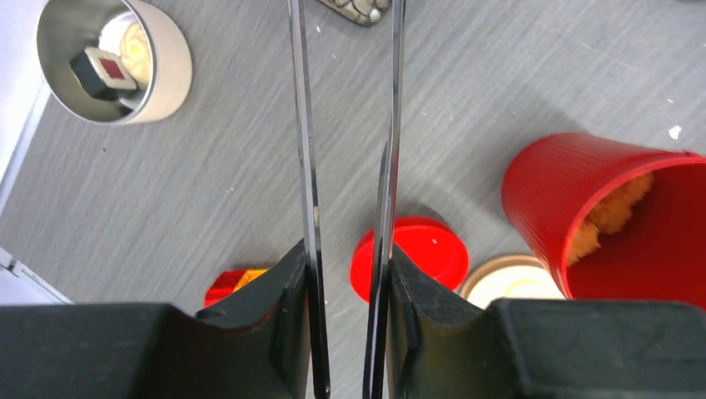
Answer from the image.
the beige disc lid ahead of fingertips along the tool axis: 8.6 centimetres
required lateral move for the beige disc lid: right
